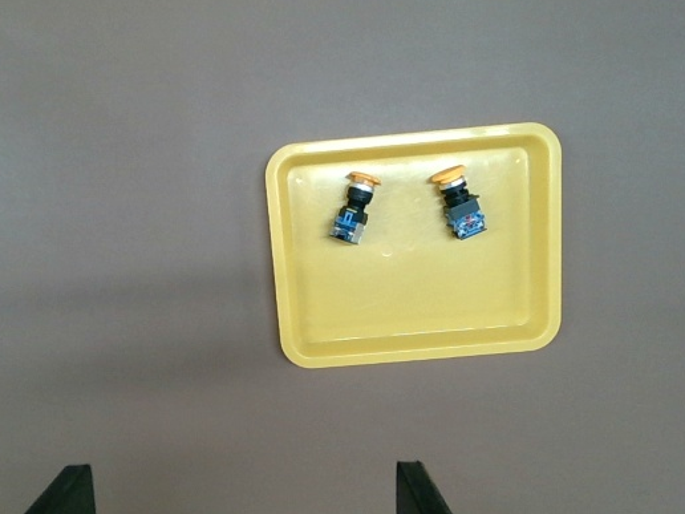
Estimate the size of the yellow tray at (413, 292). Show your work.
Physical size ~ 33.2 cm
Edge pixels: (273, 257), (560, 234)
Size in pixels = sqrt((560 - 273)**2 + (257 - 234)**2) = 288 px
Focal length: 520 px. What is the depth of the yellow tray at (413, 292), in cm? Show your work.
Distance = focal length * physical size / size in pixels = 520 * 33.2 / 288 = 59.9 cm
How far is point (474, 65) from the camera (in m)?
0.578
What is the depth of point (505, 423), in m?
0.649
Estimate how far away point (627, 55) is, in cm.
57.1
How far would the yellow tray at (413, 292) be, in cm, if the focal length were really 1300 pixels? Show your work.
Distance = focal length * physical size / size in pixels = 1300 * 33.2 / 288 = 149.9 cm
